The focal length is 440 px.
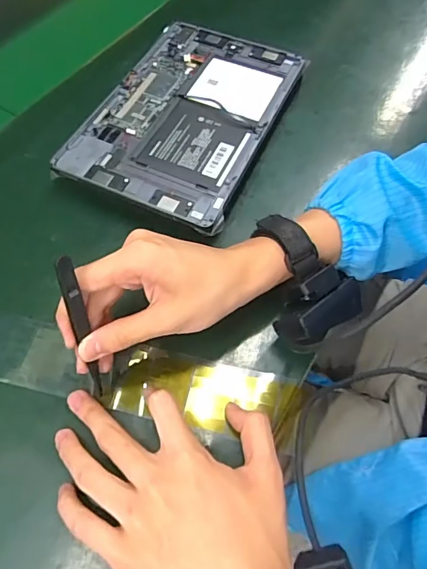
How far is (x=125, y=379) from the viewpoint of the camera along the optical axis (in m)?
0.348

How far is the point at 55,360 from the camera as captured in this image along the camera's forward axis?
0.351 m

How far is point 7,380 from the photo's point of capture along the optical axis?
1.133ft

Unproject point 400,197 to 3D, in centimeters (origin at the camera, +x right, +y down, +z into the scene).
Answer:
(15.1, -7.2, 34.7)

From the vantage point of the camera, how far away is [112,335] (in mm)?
295

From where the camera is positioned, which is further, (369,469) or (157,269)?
(369,469)

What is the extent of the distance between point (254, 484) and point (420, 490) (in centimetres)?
21.3

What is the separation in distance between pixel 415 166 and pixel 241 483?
0.270 meters

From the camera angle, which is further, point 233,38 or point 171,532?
point 233,38

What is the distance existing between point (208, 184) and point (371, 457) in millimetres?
308

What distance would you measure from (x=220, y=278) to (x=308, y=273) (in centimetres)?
6.9

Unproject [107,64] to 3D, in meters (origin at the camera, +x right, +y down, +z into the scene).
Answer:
(-0.127, -0.265, 0.504)

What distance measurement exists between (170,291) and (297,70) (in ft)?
1.038

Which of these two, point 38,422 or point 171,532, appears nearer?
point 171,532

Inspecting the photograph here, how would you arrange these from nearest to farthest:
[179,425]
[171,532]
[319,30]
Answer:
1. [171,532]
2. [179,425]
3. [319,30]

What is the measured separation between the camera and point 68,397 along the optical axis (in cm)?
33.7

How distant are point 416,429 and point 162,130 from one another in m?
0.405

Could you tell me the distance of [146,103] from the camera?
44.0 cm

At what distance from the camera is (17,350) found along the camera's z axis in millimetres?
354

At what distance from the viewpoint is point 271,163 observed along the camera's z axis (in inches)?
17.32

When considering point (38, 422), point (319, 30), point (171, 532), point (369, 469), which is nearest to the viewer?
point (171, 532)

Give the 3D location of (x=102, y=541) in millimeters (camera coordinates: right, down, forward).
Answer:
(-62, 143, 276)

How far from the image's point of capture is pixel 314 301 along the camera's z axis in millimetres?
321
